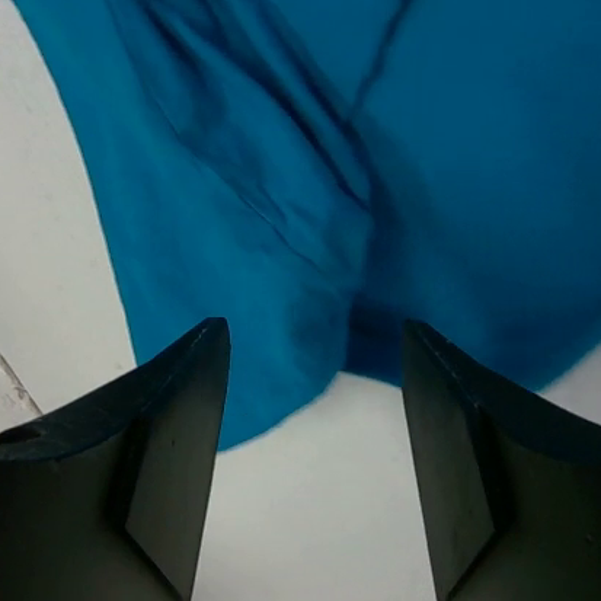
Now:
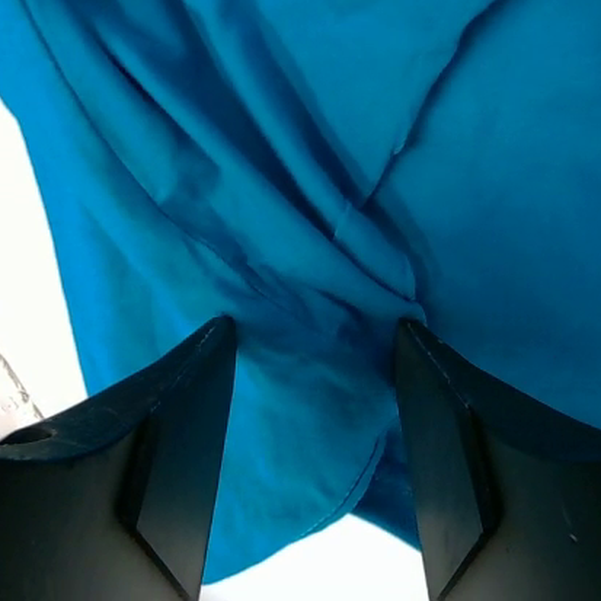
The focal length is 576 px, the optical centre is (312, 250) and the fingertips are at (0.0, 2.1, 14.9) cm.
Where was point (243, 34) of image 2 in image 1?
[257, 7]
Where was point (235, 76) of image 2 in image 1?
[252, 35]
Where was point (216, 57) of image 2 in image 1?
[239, 24]
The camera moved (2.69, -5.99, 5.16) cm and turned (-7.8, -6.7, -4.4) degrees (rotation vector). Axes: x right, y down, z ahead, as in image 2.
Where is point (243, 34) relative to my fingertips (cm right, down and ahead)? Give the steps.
In image 1: (257, 7)
Lens distortion: small
Without the rotation = (257, 7) rotated by (7.8, 6.7, 4.4) degrees = (346, -92)
Parallax in y = -92 - 34 = -126 px
Pixels from centre = -92 - 250 = -342 px
Depth = (focal length × move down - pixels from centre × move ahead) / parallax = (576 × (-5.99) - (-342) × 5.16) / (-126) = (-3450.24 - (-1764.72)) / (-126) = -1685.52 / (-126) = 13.4 cm
Right of the camera = (x - centre x) × depth / focal length = (243 - 312) × 13.4 / 576 = -1.6 cm
Down from the camera = (y - centre y) × depth / focal length = (34 - 250) × 13.4 / 576 = -5.0 cm
From the fingertips = (right, down, depth) - fingertips = (-1.6, -5.0, 13.4) - (0.0, 2.1, 14.9) = (-1.6, -7.1, -1.5) cm
Between the fingers? no
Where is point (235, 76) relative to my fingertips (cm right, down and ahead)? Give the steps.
In image 1: (252, 35)
Lens distortion: small
Without the rotation = (252, 35) rotated by (7.8, 6.7, 4.4) degrees = (339, -60)
Parallax in y = -60 - 76 = -136 px
Pixels from centre = -60 - 250 = -310 px
Depth = (focal length × move down - pixels from centre × move ahead) / parallax = (576 × (-5.99) - (-310) × 5.16) / (-136) = (-3450.24 - (-1599.6)) / (-136) = -1850.64 / (-136) = 13.6 cm
Right of the camera = (x - centre x) × depth / focal length = (235 - 312) × 13.6 / 576 = -1.8 cm
Down from the camera = (y - centre y) × depth / focal length = (76 - 250) × 13.6 / 576 = -4.1 cm
From the fingertips = (right, down, depth) - fingertips = (-1.8, -4.1, 13.6) - (0.0, 2.1, 14.9) = (-1.8, -6.2, -1.3) cm
Between the fingers? no
